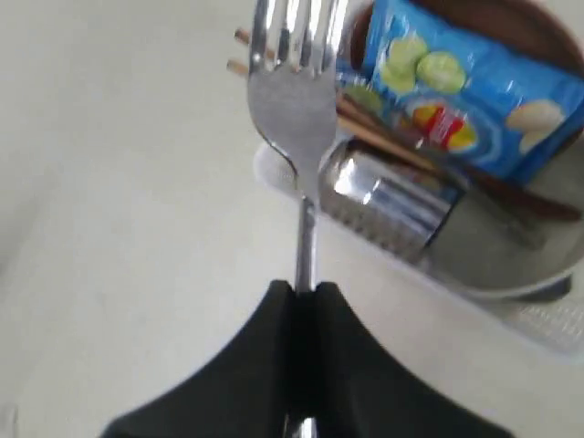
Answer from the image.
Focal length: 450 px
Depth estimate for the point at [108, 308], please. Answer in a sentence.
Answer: The point at [108, 308] lies at roughly 375 mm from the camera.
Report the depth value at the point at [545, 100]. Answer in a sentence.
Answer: The estimated depth of the point at [545, 100] from the camera is 225 mm.
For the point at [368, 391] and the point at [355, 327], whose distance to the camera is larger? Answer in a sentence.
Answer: Between the point at [355, 327] and the point at [368, 391], the one that lies farther from the camera is the point at [355, 327].
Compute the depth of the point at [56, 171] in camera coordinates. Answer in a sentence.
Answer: The camera is separated from the point at [56, 171] by 395 mm.
